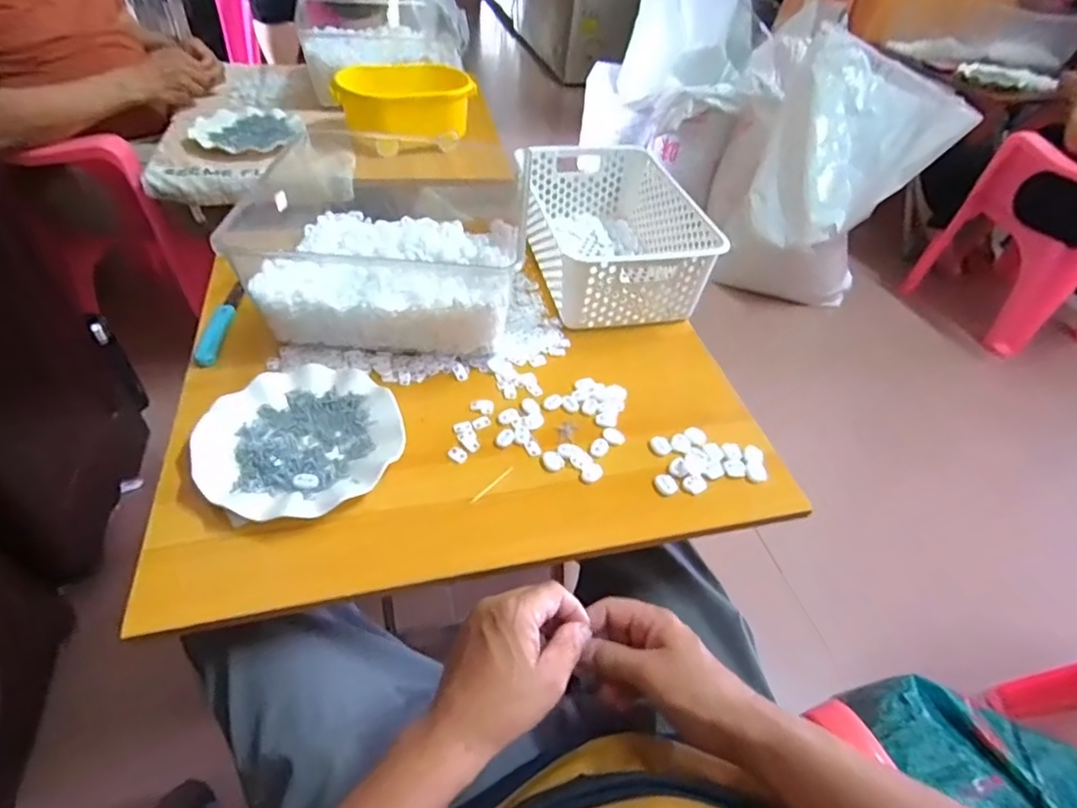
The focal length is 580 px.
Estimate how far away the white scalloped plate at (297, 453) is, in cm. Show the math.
Edge pixels: (189, 442), (405, 442)
Physical size parallel to the image plane: about 21.0 cm
Size in the image = 405 - 189 = 216 px
Distance = focal length * physical size / size in the image = 580 * 21.0 / 216 = 56.4 cm
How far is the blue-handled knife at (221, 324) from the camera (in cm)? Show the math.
Edge pixels: (237, 282), (202, 367)
Physical size parallel to the image plane: about 11.0 cm
Size in the image = sqrt((237 - 202)^2 + (367 - 282)^2) = 92 px
Distance = focal length * physical size / size in the image = 580 * 11.0 / 92 = 69.3 cm
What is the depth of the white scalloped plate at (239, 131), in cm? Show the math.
Edge pixels: (187, 134), (305, 128)
Physical size parallel to the image plane: about 21.1 cm
Size in the image = sqrt((305 - 187)^2 + (134 - 128)^2) = 118 px
Distance = focal length * physical size / size in the image = 580 * 21.1 / 118 = 103.7 cm
